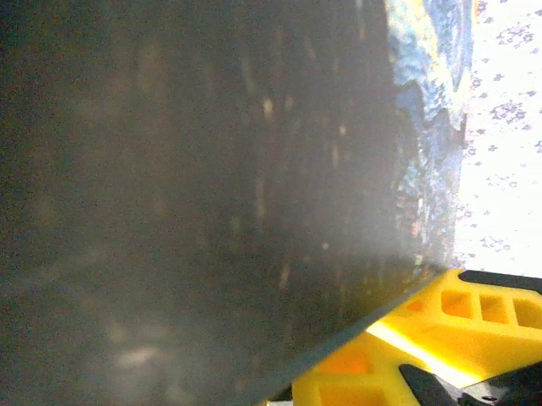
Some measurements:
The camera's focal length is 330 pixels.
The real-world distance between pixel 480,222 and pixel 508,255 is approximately 7.4 cm.
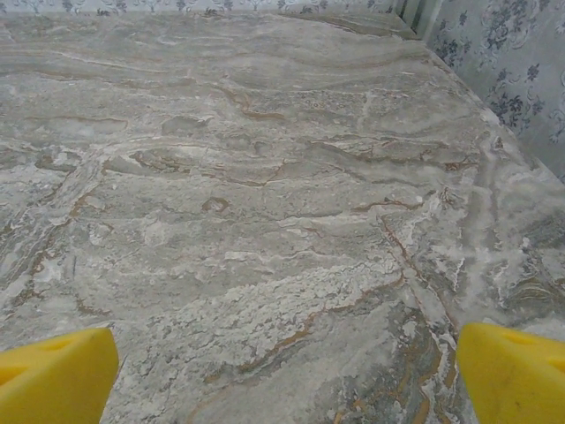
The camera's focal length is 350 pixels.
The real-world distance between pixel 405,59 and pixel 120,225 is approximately 29.6 cm.
